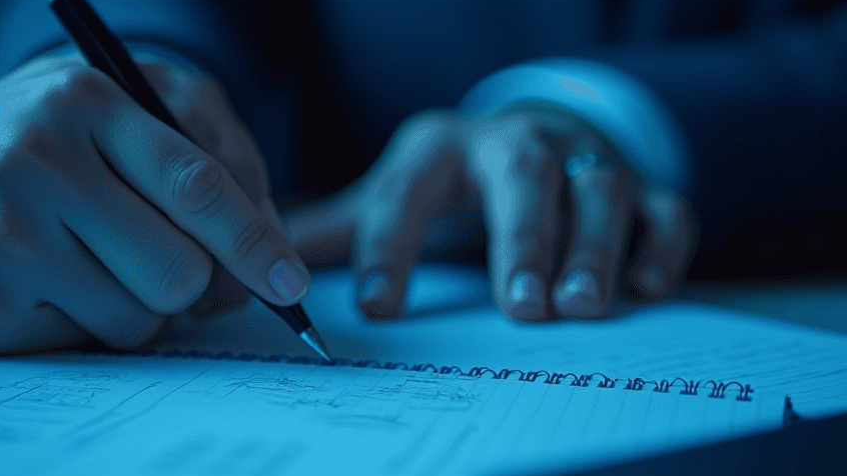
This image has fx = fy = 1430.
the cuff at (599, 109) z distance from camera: 0.554 m.
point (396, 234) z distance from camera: 0.466 m.
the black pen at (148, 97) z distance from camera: 0.404 m.
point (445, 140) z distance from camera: 0.520 m.
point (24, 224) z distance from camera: 0.382 m.
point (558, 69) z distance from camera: 0.569 m.
